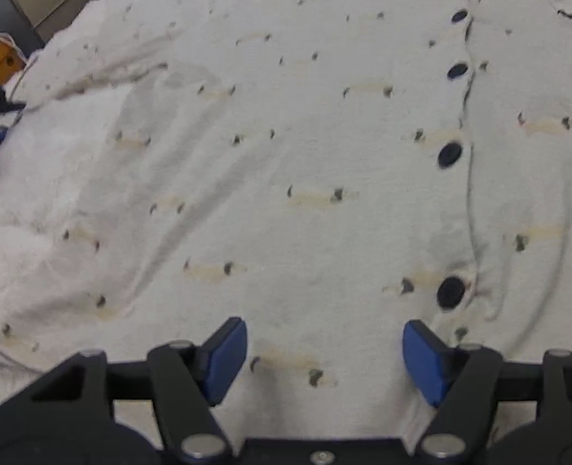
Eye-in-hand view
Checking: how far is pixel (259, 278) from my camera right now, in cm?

about 20.3 cm

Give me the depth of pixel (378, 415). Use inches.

about 5.7 in

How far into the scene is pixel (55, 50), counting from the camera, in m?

about 0.573 m

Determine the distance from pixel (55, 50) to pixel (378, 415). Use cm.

about 71.9 cm

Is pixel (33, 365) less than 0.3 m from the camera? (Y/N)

Y

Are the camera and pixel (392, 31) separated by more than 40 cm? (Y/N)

N

